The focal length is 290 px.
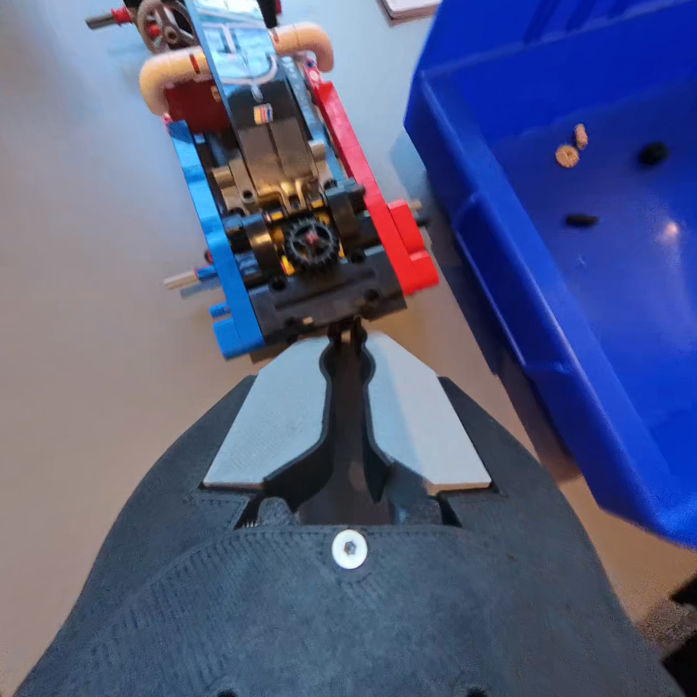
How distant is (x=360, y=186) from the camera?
0.115 meters

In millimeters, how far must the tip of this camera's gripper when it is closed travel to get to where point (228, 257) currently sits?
65

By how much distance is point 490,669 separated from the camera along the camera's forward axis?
1.50 inches

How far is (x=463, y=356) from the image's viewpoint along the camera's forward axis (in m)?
0.160

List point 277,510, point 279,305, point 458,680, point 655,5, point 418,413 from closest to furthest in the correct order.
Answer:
point 458,680
point 277,510
point 418,413
point 279,305
point 655,5

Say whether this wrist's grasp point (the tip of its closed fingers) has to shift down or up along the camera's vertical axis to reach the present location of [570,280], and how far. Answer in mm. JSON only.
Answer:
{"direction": "up", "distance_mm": 25}

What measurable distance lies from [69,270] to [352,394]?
0.537 feet

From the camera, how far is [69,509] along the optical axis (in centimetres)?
13.6

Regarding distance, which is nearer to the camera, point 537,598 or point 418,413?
point 537,598

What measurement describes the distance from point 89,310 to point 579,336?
8.95 inches

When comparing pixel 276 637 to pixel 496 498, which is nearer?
pixel 276 637

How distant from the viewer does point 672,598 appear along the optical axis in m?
0.145

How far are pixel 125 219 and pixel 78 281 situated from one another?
42mm

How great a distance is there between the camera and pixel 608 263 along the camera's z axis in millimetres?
172

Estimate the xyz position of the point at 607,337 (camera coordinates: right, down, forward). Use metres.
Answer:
(0.145, -0.006, 0.163)

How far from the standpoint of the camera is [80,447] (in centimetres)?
14.1

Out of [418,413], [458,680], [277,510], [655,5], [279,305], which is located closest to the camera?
[458,680]

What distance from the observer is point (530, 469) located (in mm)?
68

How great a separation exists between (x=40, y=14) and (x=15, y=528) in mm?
295

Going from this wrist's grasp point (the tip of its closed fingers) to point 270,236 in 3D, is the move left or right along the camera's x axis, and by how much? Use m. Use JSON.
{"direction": "left", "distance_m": 0.029}

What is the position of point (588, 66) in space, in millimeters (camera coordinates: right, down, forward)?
(128, -151, 156)

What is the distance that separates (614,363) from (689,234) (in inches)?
3.96

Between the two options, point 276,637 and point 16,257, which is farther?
point 16,257

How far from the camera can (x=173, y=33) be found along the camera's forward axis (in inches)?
4.88

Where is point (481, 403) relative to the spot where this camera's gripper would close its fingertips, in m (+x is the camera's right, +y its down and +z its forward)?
(0.071, 0.043, 0.003)

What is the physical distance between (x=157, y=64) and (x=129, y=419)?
14.9 centimetres

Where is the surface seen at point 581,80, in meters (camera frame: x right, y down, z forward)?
(0.129, -0.149, 0.163)
